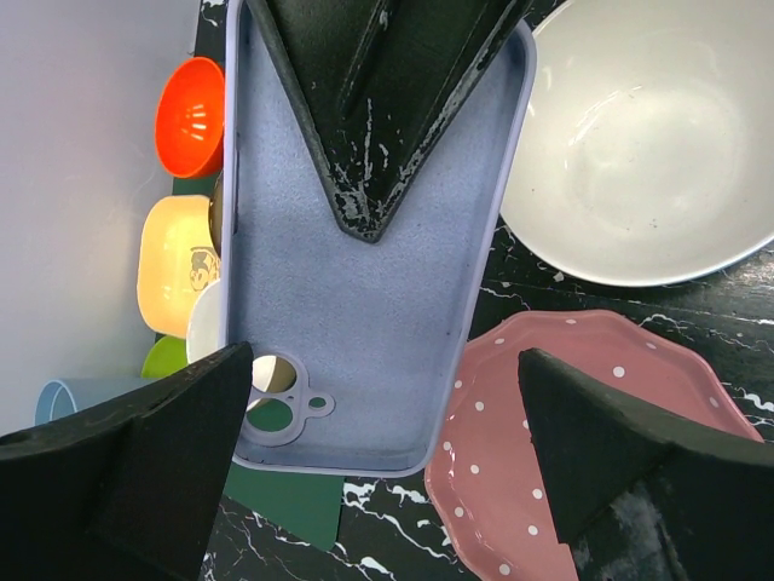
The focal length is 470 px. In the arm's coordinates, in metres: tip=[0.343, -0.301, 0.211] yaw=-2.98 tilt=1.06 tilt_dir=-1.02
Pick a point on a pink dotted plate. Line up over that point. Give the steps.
Pink dotted plate: pixel (481, 475)
Spot straight below the gripper: (392, 355)
Offset right in the picture ≈ -0.044 m (measured in the arm's xy plane; from this camera angle, the point appears right of the landing spot)
Offset up in the picture ≈ -0.090 m
Picture right, in the arm's axes = (cos(yaw), sin(yaw)) = (cos(-2.98), sin(-2.98)) = (-0.987, -0.161)
Picture up, in the arm's axes = (-sin(yaw), cos(yaw)) = (0.161, -0.987)
Move = offset right × picture right + offset up × picture up = -0.044 × (-0.987, -0.161) + (-0.090) × (0.161, -0.987) = (0.029, 0.096) m
New position = tip + move = (0.343, -0.301) + (0.029, 0.096) = (0.372, -0.205) m
Distance to move = √(0.029² + 0.096²) = 0.100 m
Lined up to begin with (within 0.02 m)? 0.100 ≥ 0.02, so no
